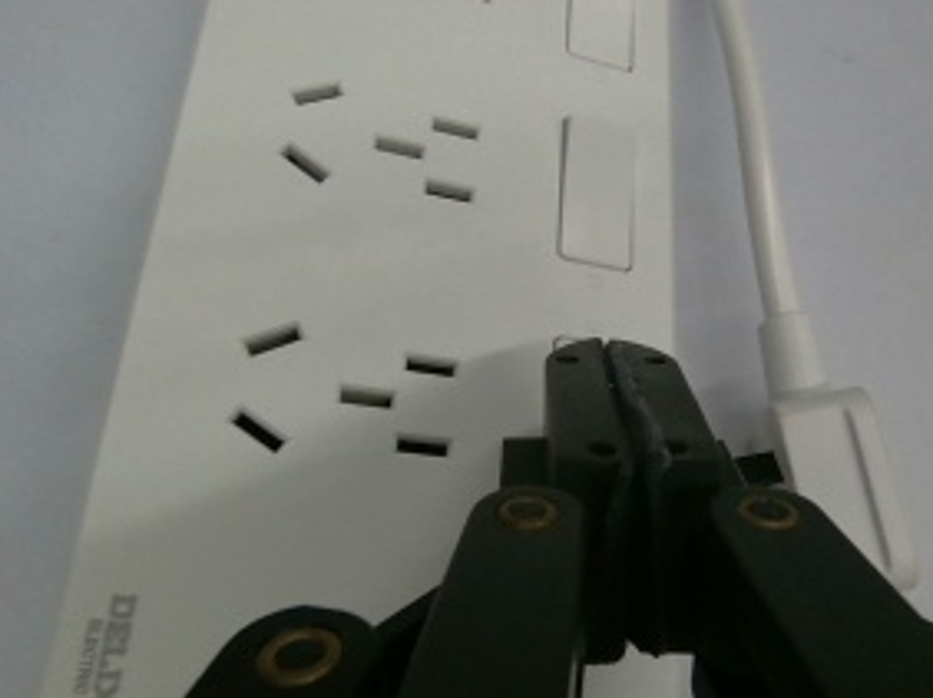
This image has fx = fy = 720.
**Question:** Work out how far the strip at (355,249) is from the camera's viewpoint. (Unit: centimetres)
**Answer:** ~11.5 centimetres

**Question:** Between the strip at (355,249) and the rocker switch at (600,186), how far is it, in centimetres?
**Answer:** ~4.7 centimetres

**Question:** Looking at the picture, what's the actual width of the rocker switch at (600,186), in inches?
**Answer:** ~0.6 inches

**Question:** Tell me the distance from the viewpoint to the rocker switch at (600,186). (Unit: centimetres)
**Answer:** ~13.3 centimetres

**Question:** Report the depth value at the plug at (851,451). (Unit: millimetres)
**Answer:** ~121 millimetres

